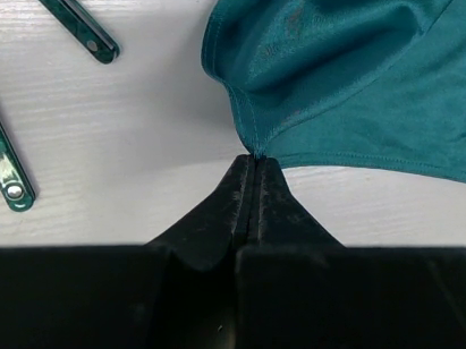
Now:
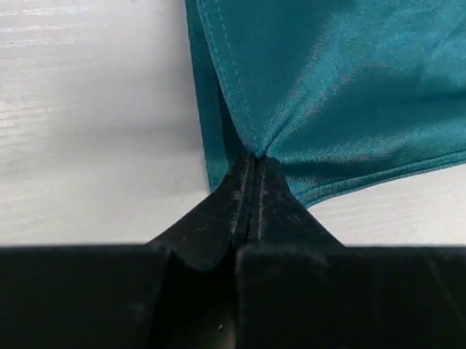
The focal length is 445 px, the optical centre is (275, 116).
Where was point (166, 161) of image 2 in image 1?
[187, 192]
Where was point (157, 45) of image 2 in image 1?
[180, 110]
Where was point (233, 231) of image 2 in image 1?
on the gripper
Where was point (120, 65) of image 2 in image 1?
[156, 124]
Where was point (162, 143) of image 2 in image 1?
[184, 178]
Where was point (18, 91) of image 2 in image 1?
[90, 144]
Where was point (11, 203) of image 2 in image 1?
[81, 223]
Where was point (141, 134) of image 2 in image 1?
[170, 172]
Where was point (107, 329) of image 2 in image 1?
on the gripper
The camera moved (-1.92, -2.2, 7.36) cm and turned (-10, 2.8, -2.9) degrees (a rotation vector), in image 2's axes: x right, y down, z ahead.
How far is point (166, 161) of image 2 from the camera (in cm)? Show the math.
In image 1: (187, 192)
Lens distortion: small
Corrected for the turn = (187, 192) rotated by (10, -2.8, 2.9) degrees = (164, 109)
Shift in y = 109 − 161 = -52 px
Pixels from centre = 109 − 116 = -7 px
Depth = (focal length × move down − pixels from centre × move ahead) ÷ shift = (445 × (-2.2) − (-7) × 7.36) ÷ (-52) = (-979 − (-51.52)) ÷ (-52) = -927.48 ÷ (-52) = 17.8 cm
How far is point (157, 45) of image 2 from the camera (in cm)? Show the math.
In image 1: (180, 110)
Lens distortion: small
Corrected for the turn = (180, 110) rotated by (10, -2.8, 2.9) degrees = (157, 25)
Shift in y = 25 − 45 = -20 px
Pixels from centre = 25 − 116 = -91 px
Depth = (focal length × move down − pixels from centre × move ahead) ÷ shift = (445 × (-2.2) − (-91) × 7.36) ÷ (-20) = (-979 − (-669.76)) ÷ (-20) = -309.24 ÷ (-20) = 15.5 cm
